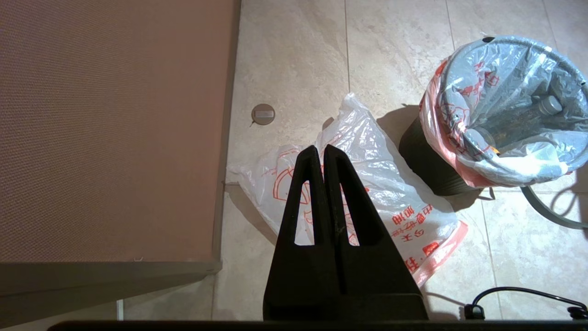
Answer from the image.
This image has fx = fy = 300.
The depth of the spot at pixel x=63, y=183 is 22.0 centimeters.
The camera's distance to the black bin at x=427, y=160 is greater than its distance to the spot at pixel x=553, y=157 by 12.8 centimeters.
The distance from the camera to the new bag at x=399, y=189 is 58.7 centimeters.
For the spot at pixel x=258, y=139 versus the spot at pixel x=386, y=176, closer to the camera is the spot at pixel x=386, y=176.
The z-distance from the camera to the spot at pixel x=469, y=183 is 46.5 centimeters.
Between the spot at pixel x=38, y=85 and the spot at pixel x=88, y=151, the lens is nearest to the spot at pixel x=38, y=85.
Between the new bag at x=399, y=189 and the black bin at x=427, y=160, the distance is 7.4 centimeters.
